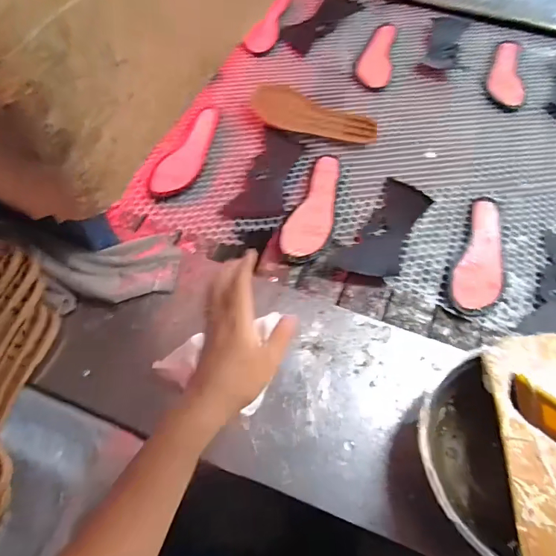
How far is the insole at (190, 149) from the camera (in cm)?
72.8
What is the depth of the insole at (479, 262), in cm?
63.1
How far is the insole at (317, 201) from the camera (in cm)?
67.0
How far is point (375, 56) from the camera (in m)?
0.875
